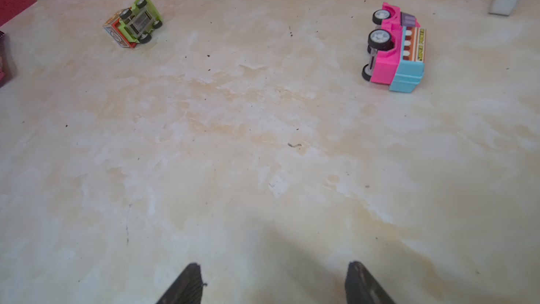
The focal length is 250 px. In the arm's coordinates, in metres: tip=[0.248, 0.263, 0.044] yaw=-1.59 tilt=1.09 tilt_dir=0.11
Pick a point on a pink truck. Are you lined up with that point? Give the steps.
Pink truck: at (398, 38)
Where the gripper would land if lowered vertically: (288, 287)
Error right in the picture ≈ 0.078 m
Error up in the picture ≈ 0.120 m
Picture right, in the arm's axes = (cos(yaw), sin(yaw)) = (cos(-1.59), sin(-1.59)) = (-0.019, -1.000)
Picture up, in the arm's axes = (-sin(yaw), cos(yaw)) = (1.000, -0.019)
Move = error right * picture right + error up * picture up = 0.078 * (-0.019, -1.000) + 0.120 * (1.000, -0.019) = (0.119, -0.080) m
Target = tip + move = (0.248, 0.263) + (0.119, -0.080) = (0.367, 0.183) m
Distance to move = sqrt(0.119^2 + (-0.080)^2) = 0.143 m
Lined up (within 0.02 m)? 0.143 >= 0.02, so no
